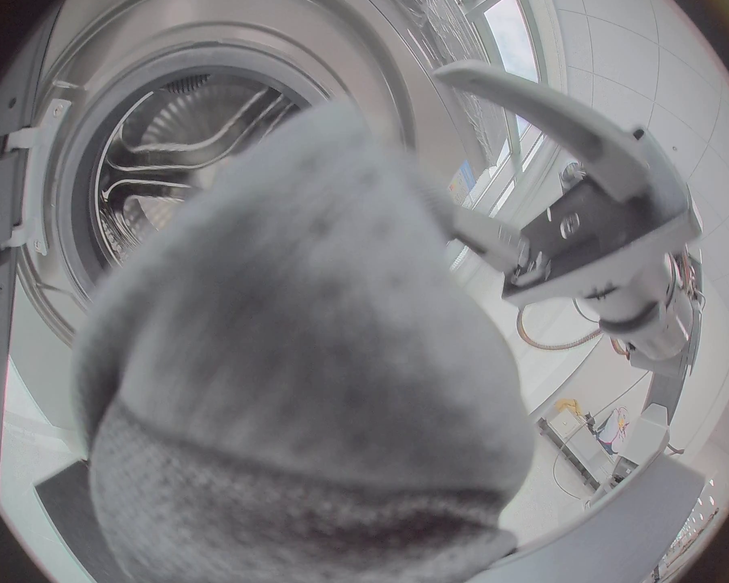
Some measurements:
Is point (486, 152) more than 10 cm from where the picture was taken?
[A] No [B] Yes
[B]
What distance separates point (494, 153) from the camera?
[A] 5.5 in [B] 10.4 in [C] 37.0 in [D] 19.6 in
[B]
